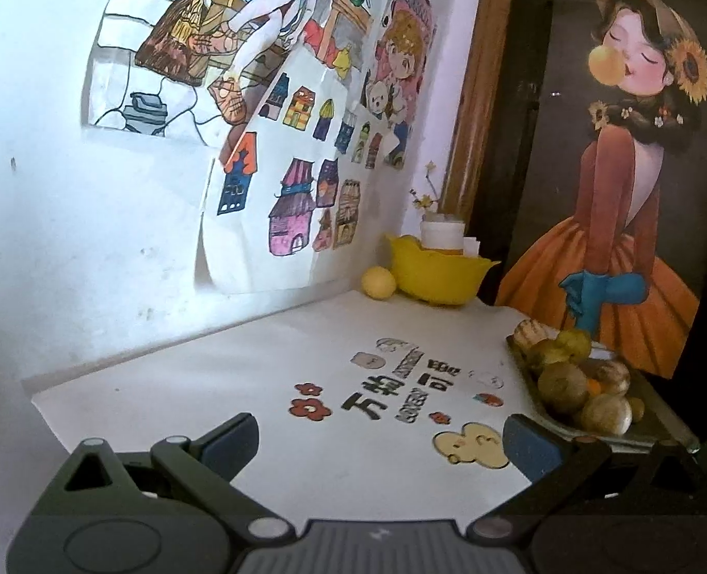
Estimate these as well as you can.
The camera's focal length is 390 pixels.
* **depth of the surface at (78, 208):** 8.0 inches.
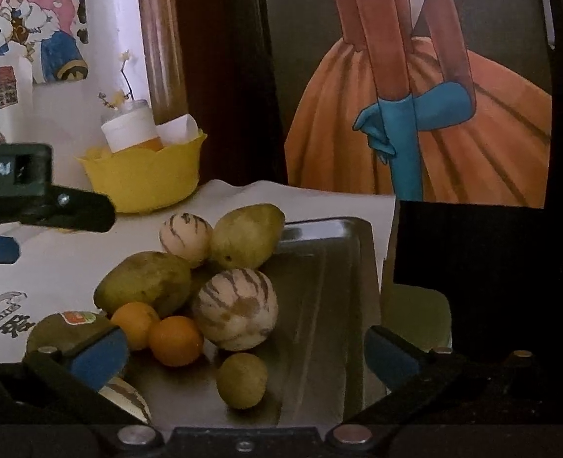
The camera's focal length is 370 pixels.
* **depth of the surface at (477, 0):** 21.8 inches.
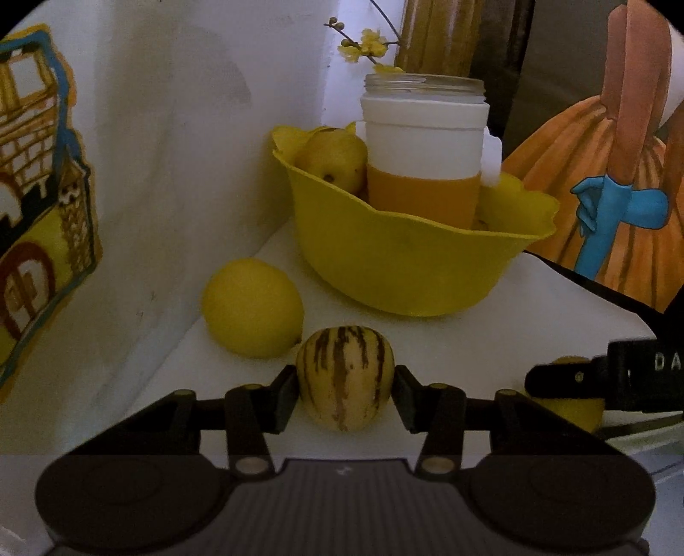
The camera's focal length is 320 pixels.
* **depth of the surface at (225, 146):** 6.5 inches.
